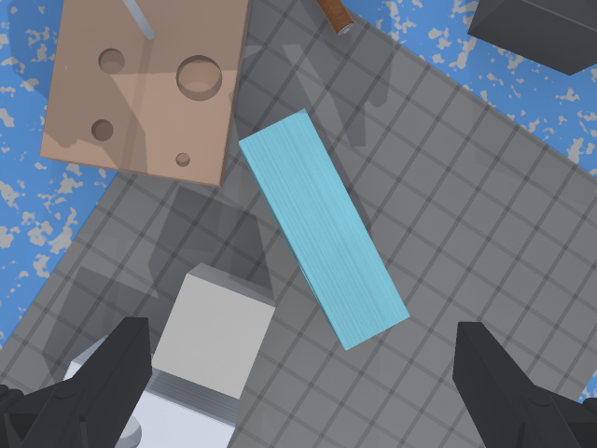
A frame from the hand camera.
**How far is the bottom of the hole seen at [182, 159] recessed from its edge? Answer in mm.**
3 mm

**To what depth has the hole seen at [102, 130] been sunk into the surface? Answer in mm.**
6 mm

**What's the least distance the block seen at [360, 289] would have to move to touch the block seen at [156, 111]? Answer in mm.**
8 mm

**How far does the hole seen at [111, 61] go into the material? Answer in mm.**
4 mm

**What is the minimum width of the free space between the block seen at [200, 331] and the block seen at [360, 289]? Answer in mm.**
17 mm

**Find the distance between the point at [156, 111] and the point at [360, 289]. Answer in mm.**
123 mm

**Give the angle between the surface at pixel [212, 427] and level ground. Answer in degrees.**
0°

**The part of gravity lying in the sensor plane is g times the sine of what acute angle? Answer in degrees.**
4°

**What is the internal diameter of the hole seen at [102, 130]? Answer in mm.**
10 mm

